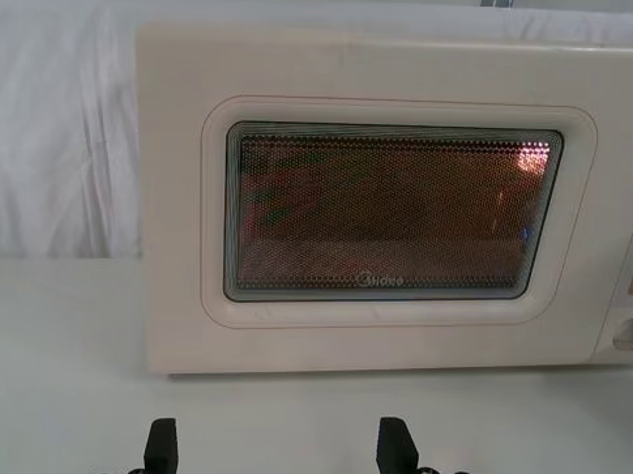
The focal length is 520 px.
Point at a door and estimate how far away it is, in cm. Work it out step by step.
Location: (388, 223)
Opposite edges: (396, 41), (401, 367)
Span in pixels = √((401 − 396)² + (367 − 41)²) = 326 px
Actual span ≈ 23.0 cm
Depth = focal length × actual span / span in pixels = 520 × 23.0 / 326 = 36.7 cm
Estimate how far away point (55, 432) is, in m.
0.347
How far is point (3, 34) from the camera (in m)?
0.582
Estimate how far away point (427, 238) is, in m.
0.361
